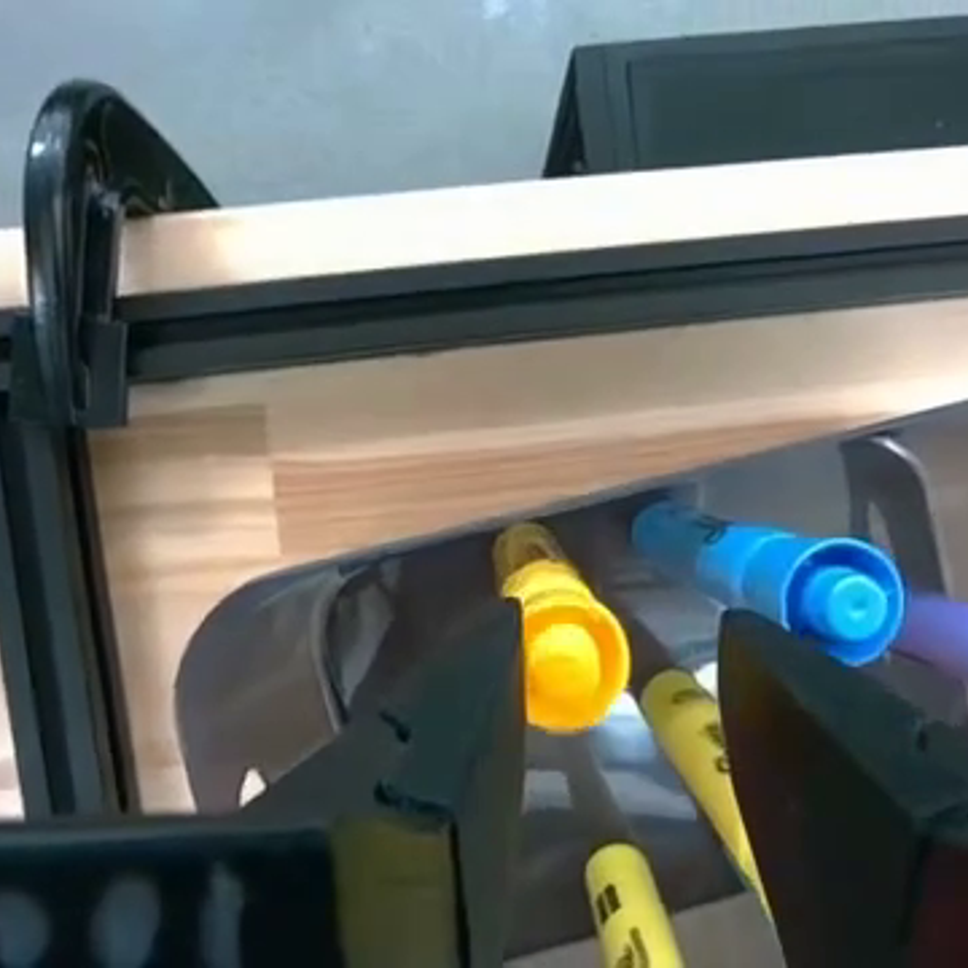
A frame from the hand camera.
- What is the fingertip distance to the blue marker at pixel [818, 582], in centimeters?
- 3.1 cm
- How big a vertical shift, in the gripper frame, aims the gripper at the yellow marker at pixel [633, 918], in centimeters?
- 11.2 cm down
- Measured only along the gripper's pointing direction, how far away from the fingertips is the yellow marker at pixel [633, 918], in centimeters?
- 6.5 cm
